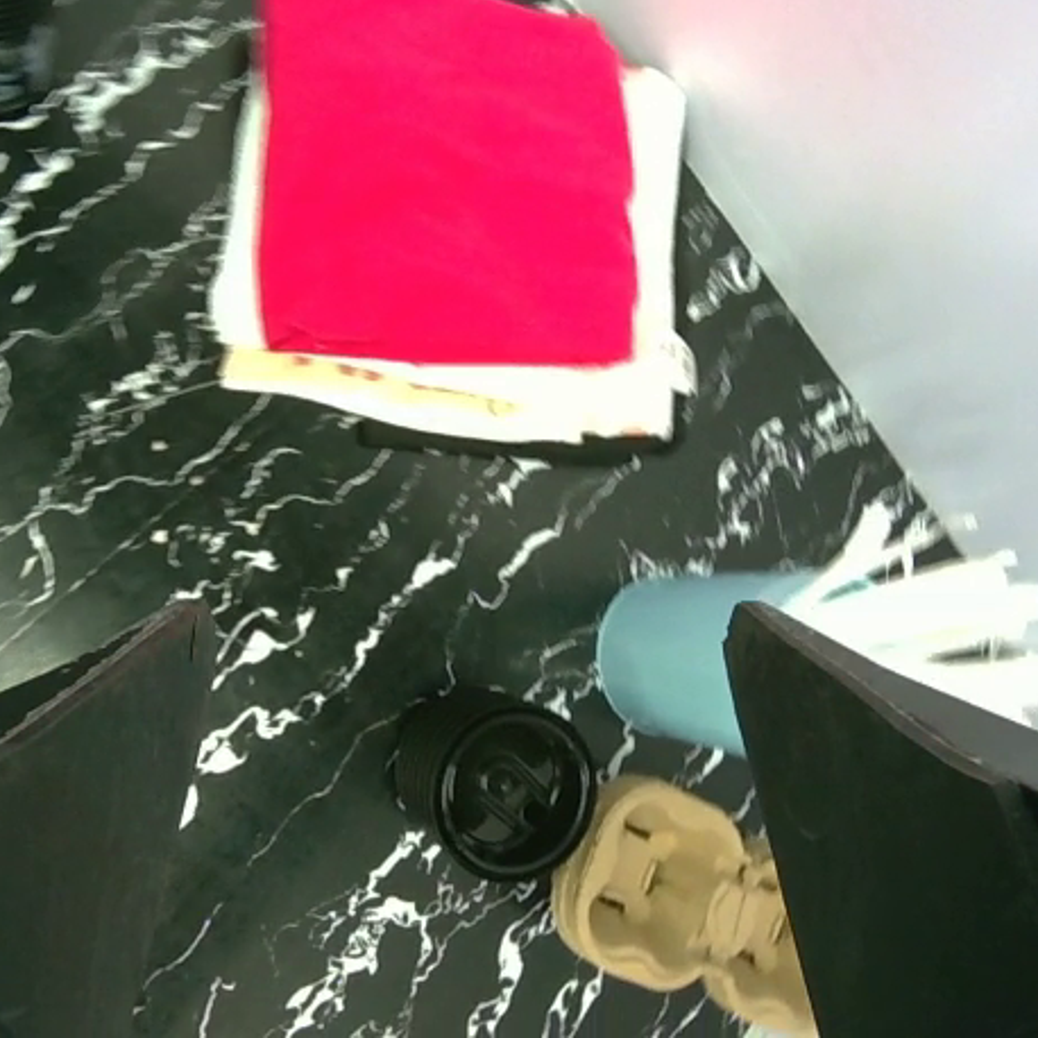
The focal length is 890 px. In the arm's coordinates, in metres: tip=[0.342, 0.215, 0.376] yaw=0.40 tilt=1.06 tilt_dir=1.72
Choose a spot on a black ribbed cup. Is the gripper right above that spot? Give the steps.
Black ribbed cup: pixel (492, 771)
Going straight down, the gripper lands at: (203, 623)
Error right in the image ≈ 0.140 m
Error up in the image ≈ -0.078 m
Image right, in the arm's axes = (cos(yaw), sin(yaw)) = (cos(0.40), sin(0.40)) = (0.921, 0.389)
Image up, in the arm's axes = (-sin(yaw), cos(yaw)) = (-0.389, 0.921)
Move = error right × image right + error up × image up = 0.140 × (0.921, 0.389) + (-0.078) × (-0.389, 0.921) = (0.159, -0.017) m
New position = tip + move = (0.342, 0.215) + (0.159, -0.017) = (0.501, 0.198) m
Length of the move = √(0.159² + (-0.017)²) = 0.160 m
Lined up (within 0.02 m)? 0.160 ≥ 0.02, so no
